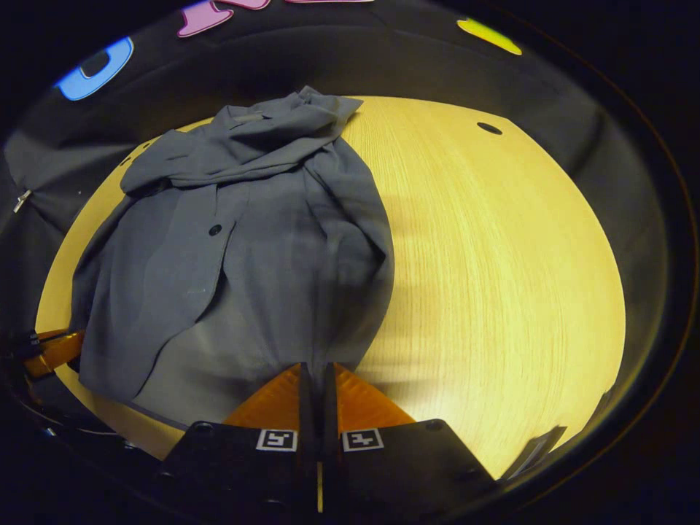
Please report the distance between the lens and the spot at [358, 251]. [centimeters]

18.3 centimeters

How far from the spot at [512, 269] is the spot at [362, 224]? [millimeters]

153 millimeters

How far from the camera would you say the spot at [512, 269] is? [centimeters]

18.6 centimeters

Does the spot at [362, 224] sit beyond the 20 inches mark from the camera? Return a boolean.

false

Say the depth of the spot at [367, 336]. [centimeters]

15.5 centimeters

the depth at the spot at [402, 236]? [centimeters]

20.9 centimeters

